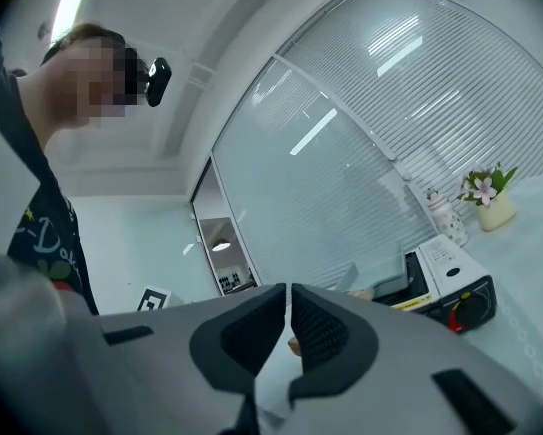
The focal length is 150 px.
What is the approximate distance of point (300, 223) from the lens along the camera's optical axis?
83.1 cm

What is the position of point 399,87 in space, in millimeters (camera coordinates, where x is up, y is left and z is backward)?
(570, -547, -387)

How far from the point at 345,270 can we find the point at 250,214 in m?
0.74

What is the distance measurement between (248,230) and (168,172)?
2169mm

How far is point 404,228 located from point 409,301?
475mm

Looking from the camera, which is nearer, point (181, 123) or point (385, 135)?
point (385, 135)

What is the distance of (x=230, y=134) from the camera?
1.27 meters

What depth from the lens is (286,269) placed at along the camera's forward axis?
0.93 m

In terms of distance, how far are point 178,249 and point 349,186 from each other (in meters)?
1.97

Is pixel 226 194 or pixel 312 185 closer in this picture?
pixel 312 185

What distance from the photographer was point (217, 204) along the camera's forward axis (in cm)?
234.8

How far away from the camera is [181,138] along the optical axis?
221.7 centimetres

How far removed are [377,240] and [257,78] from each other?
1464 mm

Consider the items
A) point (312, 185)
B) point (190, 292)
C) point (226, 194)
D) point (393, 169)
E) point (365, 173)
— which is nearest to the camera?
point (393, 169)

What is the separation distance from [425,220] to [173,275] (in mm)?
2207

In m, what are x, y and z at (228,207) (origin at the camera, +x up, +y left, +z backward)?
(0.087, 0.383, -1.326)

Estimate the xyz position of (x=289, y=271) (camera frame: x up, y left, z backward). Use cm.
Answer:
(-33.9, -10.9, -91.4)

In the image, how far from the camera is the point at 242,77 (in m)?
1.11

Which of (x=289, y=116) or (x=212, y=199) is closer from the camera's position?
(x=289, y=116)

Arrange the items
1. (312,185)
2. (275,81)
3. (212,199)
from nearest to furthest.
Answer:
(312,185)
(275,81)
(212,199)

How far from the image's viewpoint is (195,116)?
1.90m

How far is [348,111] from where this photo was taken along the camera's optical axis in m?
0.57

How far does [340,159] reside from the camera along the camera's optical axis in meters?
0.64
